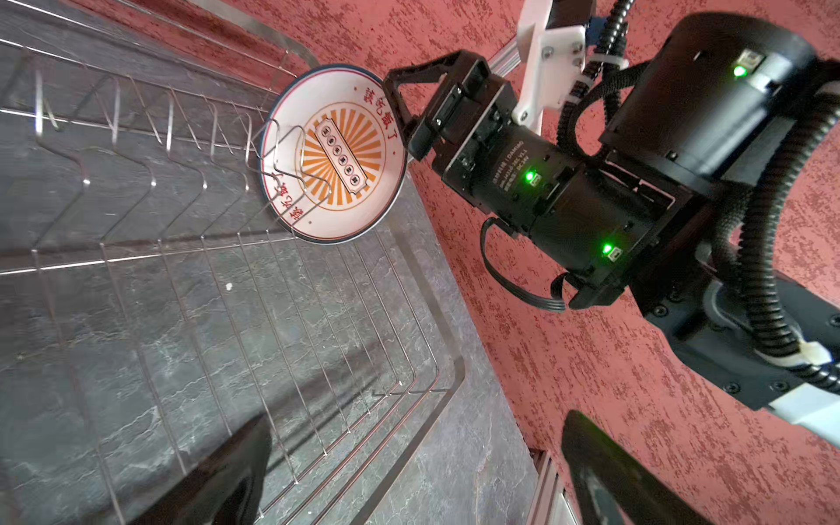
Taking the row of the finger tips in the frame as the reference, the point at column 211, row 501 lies below it.
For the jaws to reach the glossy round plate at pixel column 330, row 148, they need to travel 3.7 in left, 1.7 in up and 11.1 in forward.
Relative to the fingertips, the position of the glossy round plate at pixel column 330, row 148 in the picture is higher.
